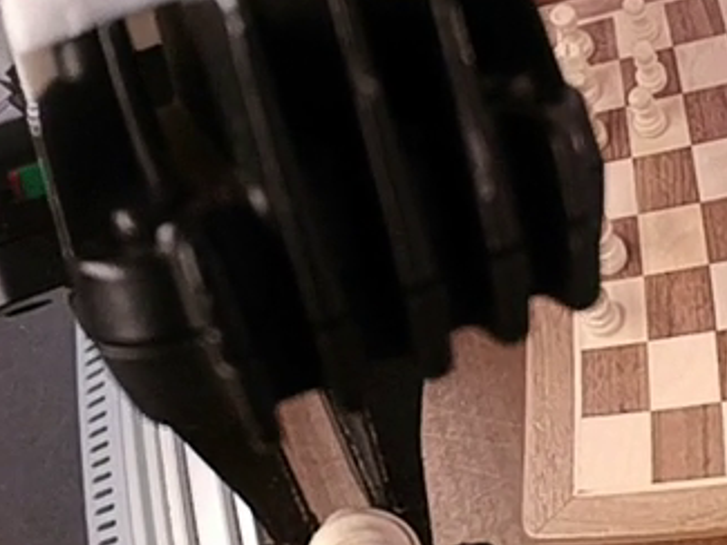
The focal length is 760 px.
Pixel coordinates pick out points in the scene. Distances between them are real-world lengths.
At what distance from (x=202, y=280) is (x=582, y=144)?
2.3cm

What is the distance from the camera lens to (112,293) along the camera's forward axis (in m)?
0.04

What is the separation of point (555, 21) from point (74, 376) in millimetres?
396

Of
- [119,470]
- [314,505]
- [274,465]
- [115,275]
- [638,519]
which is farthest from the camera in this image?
[119,470]

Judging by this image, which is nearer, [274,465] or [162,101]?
[162,101]

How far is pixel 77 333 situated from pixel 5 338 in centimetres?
9.6

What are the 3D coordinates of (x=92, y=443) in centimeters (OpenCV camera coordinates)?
(-17.8, 11.7, 47.6)

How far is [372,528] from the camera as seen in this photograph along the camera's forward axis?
0.346 feet

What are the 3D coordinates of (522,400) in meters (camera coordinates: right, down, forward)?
(0.074, 0.062, 0.351)

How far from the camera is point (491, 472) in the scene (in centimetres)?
34.4

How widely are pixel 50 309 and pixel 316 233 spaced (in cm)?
57.3

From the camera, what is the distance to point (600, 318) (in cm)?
31.2

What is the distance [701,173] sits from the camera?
12.67 inches

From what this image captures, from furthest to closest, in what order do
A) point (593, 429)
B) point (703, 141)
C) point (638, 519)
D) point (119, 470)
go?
point (119, 470) → point (703, 141) → point (593, 429) → point (638, 519)

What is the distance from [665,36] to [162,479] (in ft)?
1.24

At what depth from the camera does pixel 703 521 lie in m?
0.27

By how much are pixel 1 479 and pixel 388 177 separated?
564mm

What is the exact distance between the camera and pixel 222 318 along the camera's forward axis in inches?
1.57

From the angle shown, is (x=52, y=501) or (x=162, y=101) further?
(x=52, y=501)

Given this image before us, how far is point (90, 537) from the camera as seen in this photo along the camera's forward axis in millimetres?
445

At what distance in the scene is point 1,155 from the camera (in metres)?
0.10

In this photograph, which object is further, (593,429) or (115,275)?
(593,429)

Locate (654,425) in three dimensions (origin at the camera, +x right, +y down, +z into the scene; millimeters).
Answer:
(118, 65, 292)
